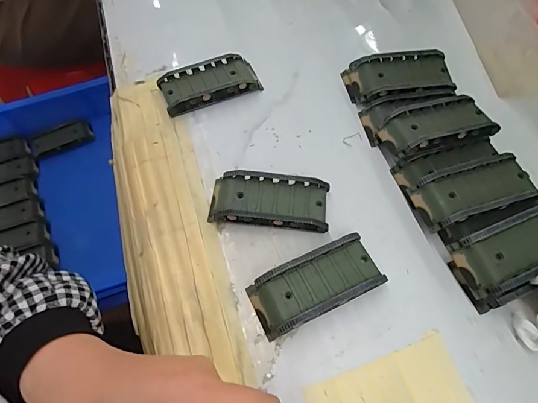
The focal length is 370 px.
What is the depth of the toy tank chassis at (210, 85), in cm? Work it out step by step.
Edge pixels: (163, 96), (253, 69)
True span ≈ 9.4 cm
Span in pixels = √((253 − 163)² + (96 − 69)²) = 94 px
Depth = focal length × true span / span in pixels = 370 × 9.4 / 94 = 37.0 cm
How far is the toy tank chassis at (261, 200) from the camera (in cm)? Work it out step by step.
Edge pixels: (212, 194), (325, 205)
True span ≈ 9.6 cm
Span in pixels = √((325 − 212)² + (205 − 194)²) = 114 px
Depth = focal length × true span / span in pixels = 370 × 9.6 / 114 = 31.2 cm
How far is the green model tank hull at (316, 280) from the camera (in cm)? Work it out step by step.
Edge pixels: (256, 314), (369, 256)
True span ≈ 9.6 cm
Span in pixels = √((369 − 256)² + (314 − 256)²) = 127 px
Depth = focal length × true span / span in pixels = 370 × 9.6 / 127 = 28.0 cm
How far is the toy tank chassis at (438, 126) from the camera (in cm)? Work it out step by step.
Edge pixels: (376, 140), (483, 112)
True span ≈ 10.0 cm
Span in pixels = √((483 − 376)² + (140 − 112)²) = 111 px
Depth = focal length × true span / span in pixels = 370 × 10.0 / 111 = 33.3 cm
